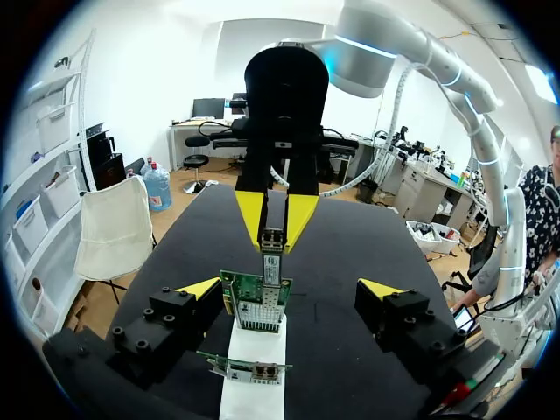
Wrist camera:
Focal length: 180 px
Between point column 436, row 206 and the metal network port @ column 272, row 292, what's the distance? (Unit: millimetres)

2146 millimetres

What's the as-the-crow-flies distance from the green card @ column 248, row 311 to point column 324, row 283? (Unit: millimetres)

188 millimetres

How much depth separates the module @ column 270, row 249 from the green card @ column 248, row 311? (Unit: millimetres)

64 millimetres

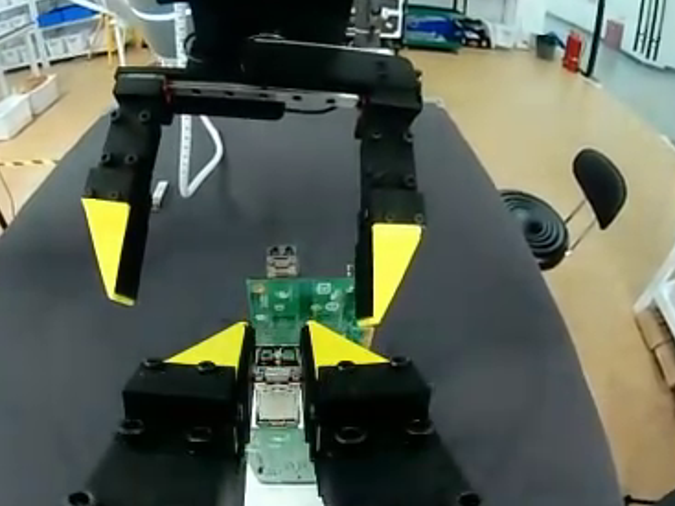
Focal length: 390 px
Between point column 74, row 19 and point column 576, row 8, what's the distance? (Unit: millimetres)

5577 millimetres

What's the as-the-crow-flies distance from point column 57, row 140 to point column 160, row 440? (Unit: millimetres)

2809 millimetres

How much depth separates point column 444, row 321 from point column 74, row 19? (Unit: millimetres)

2500 millimetres

